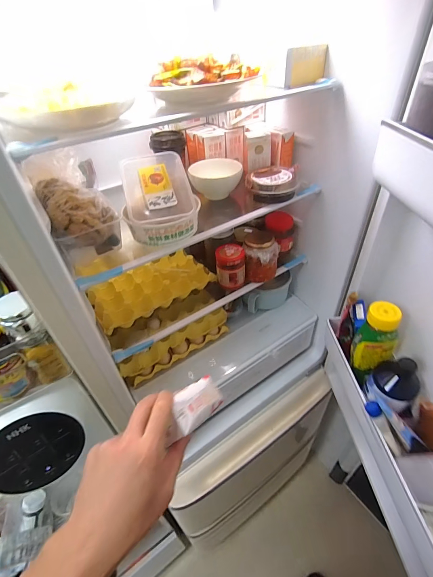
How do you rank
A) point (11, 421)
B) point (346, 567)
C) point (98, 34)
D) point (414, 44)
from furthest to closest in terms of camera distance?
point (346, 567), point (98, 34), point (11, 421), point (414, 44)

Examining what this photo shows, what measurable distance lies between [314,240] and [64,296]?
0.632m

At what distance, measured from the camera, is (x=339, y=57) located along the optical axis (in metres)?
0.530

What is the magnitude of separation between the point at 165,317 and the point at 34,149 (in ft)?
1.604

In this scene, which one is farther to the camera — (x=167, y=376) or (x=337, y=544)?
(x=337, y=544)

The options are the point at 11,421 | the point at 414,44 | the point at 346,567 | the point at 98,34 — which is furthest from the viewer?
the point at 346,567

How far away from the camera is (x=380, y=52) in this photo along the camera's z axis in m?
0.479

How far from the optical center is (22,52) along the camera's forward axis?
22.90 inches

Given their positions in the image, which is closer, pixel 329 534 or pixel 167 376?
pixel 167 376

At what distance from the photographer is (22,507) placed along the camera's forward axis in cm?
64.4

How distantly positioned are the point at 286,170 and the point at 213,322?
0.405 m

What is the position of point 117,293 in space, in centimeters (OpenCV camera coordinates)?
(-23.2, 1.3, 69.2)

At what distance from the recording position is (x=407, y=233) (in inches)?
20.81

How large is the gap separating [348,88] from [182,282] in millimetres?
512

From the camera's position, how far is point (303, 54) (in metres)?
0.512

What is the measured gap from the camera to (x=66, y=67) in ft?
2.096

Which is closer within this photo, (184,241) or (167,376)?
(184,241)

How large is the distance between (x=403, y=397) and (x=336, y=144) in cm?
50.8

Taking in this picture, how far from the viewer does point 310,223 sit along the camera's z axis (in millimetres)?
760

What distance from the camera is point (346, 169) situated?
2.019 feet

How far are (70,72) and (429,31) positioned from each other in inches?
26.35

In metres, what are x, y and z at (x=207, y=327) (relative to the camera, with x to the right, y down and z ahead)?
(-0.024, 0.101, 0.770)

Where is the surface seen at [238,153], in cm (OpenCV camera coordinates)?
(5.4, -33.7, 74.2)
